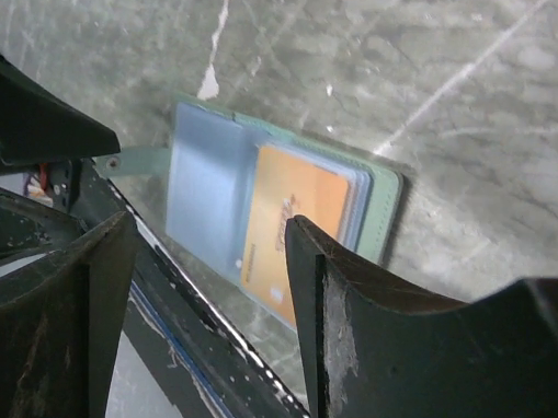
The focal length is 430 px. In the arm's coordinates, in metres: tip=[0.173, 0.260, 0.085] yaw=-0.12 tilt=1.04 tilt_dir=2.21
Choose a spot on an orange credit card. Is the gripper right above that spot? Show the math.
Orange credit card: pixel (291, 187)
Going straight down, the gripper lands at: (331, 187)
Gap right in the image ~ -0.024 m
Gap up in the image ~ -0.004 m
Image right, in the arm's axes = (cos(yaw), sin(yaw)) = (cos(-0.12), sin(-0.12)) = (0.993, -0.120)
Image up, in the arm's axes = (-sin(yaw), cos(yaw)) = (0.120, 0.993)
Move = gap right * image right + gap up * image up = -0.024 * (0.993, -0.120) + (-0.004) * (0.120, 0.993) = (-0.024, -0.001) m
New position = tip + move = (0.173, 0.260) + (-0.024, -0.001) = (0.149, 0.259) m
Length of the move = sqrt((-0.024)**2 + (-0.001)**2) = 0.024 m
Lined up (within 0.02 m)? 0.024 >= 0.02, so no
